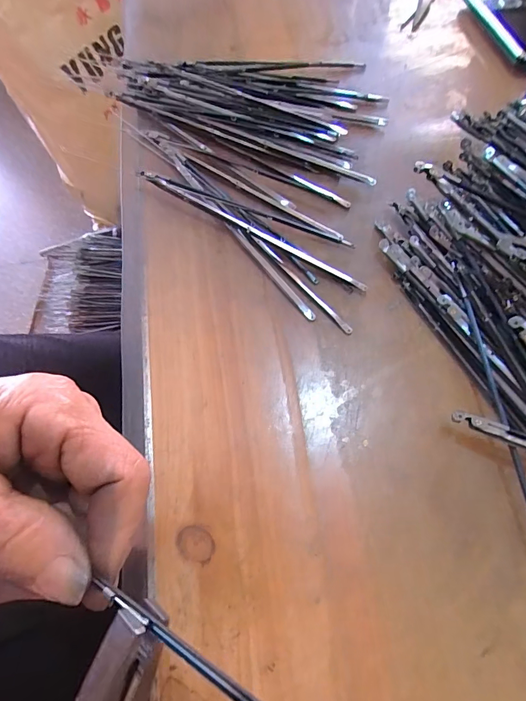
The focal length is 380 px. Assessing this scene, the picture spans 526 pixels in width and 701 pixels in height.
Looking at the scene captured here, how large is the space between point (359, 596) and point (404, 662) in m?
0.031

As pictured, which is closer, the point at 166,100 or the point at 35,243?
the point at 166,100

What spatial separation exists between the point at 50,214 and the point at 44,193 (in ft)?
0.289

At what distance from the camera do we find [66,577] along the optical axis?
12.5 centimetres

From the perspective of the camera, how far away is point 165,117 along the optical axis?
12.77 inches

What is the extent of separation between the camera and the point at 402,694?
17.1 cm

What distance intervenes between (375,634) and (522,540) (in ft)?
0.292

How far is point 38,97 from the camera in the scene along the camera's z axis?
689 millimetres

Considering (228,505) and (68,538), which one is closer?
(68,538)

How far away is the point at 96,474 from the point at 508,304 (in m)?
0.232

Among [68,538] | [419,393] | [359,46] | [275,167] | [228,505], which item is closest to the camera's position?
[68,538]

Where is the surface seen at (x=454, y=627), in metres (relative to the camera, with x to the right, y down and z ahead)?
(0.091, 0.132, 0.182)

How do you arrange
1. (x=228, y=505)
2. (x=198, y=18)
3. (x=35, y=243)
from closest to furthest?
(x=228, y=505) → (x=198, y=18) → (x=35, y=243)

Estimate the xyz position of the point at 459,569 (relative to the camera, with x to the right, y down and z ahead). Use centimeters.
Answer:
(9.9, 11.0, 19.2)

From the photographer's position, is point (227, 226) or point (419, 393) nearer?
point (419, 393)

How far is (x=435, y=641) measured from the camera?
0.590ft

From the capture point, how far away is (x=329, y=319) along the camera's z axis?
0.252 m

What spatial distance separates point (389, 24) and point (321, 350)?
382mm

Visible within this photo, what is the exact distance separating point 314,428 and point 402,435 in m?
0.051

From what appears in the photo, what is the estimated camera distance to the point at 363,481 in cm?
21.1

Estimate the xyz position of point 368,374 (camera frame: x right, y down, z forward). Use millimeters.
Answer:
(65, 15, 237)

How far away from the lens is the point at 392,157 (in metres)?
0.307

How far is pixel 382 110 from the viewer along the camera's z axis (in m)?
0.338
